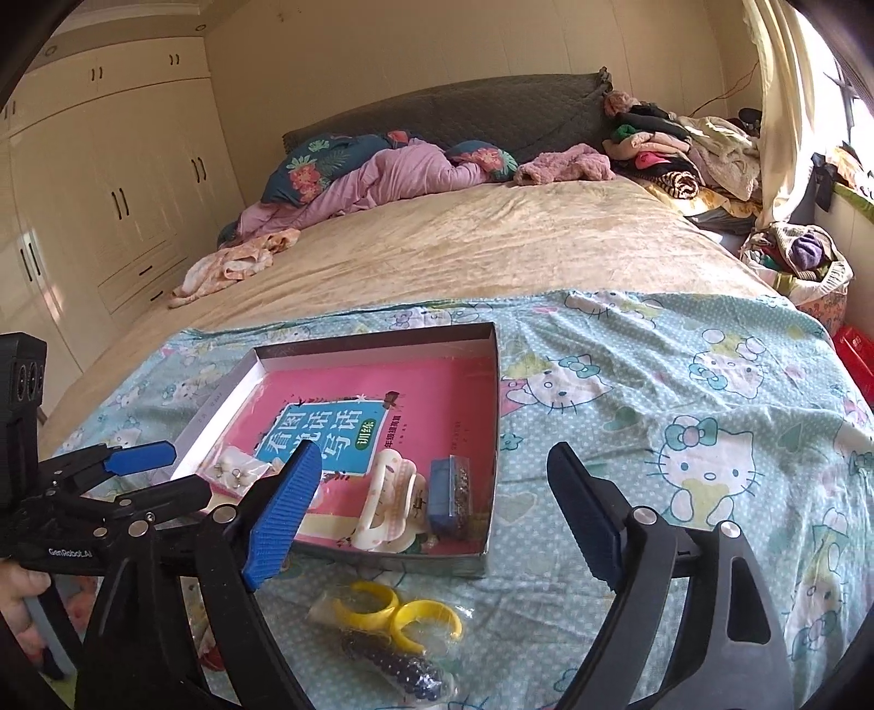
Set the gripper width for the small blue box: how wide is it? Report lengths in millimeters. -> About 25 mm
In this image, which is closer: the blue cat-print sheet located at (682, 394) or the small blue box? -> The small blue box
